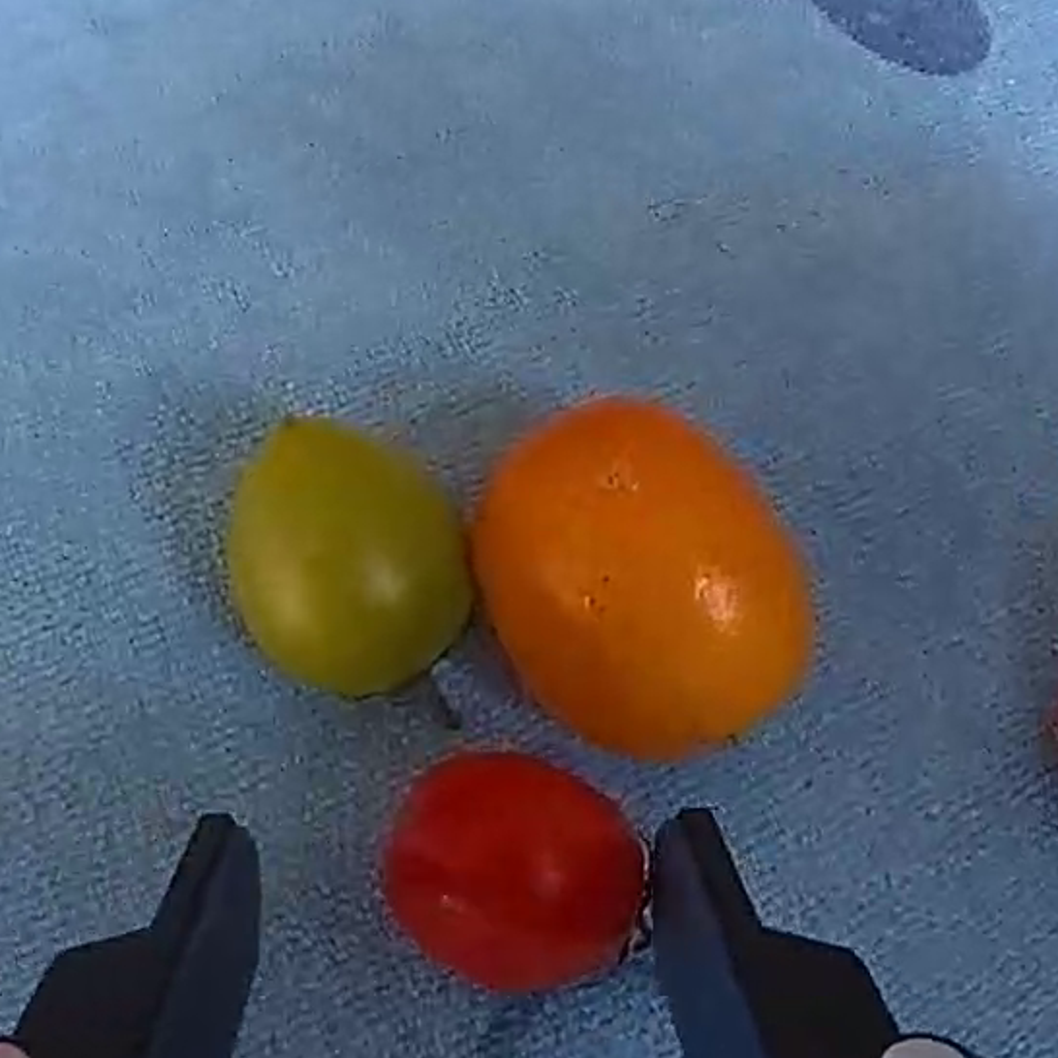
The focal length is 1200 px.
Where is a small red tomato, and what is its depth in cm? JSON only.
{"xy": [516, 872], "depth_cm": 11.5}
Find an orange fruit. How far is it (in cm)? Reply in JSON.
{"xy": [644, 593], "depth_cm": 11.9}
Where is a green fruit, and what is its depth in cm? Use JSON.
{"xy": [353, 593], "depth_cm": 12.8}
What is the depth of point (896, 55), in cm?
19.7
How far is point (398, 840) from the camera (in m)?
0.119
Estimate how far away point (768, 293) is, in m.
0.173
